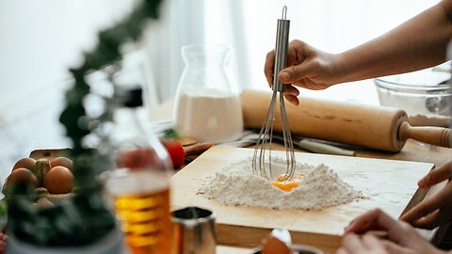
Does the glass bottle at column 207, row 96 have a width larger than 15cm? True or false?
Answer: False.
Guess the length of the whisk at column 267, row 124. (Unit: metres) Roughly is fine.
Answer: 0.28
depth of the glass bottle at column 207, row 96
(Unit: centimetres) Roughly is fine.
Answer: 202
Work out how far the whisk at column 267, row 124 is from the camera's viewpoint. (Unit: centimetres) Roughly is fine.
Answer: 176
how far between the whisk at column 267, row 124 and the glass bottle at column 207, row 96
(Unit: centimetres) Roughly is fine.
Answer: 28
